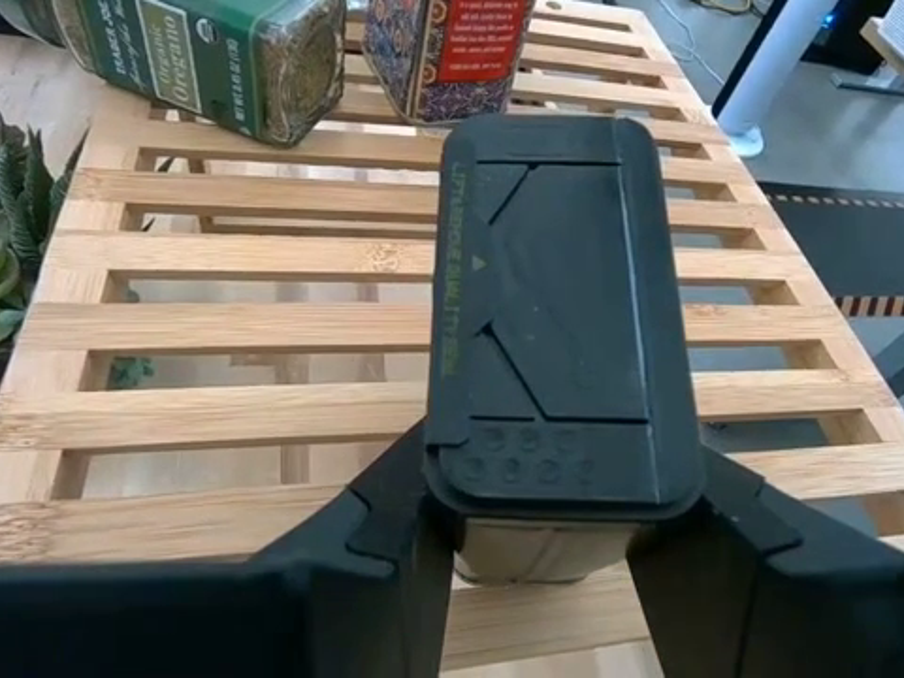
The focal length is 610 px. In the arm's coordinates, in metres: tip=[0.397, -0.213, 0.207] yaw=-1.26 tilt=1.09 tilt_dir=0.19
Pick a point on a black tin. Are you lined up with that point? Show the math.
Black tin: pixel (560, 311)
Spot straight below the gripper: (531, 439)
Error right in the picture ≈ -0.010 m (as if seen from straight overhead; perspective puts the point's pixel right of the landing spot)
Error up in the picture ≈ -0.008 m (as if seen from straight overhead; perspective puts the point's pixel above the landing spot)
Picture right, in the arm's axes = (cos(yaw), sin(yaw)) = (cos(-1.26), sin(-1.26)) = (0.306, -0.952)
Picture up, in the arm's axes = (-sin(yaw), cos(yaw)) = (0.952, 0.306)
Move = error right * picture right + error up * picture up = -0.010 * (0.306, -0.952) + (-0.008) * (0.952, 0.306) = (-0.011, 0.007) m
New position = tip + move = (0.397, -0.213) + (-0.011, 0.007) = (0.386, -0.206) m
Length of the move = sqrt((-0.011)^2 + 0.007^2) = 0.013 m
Lined up (within 0.02 m)? 0.013 < 0.02, so yes
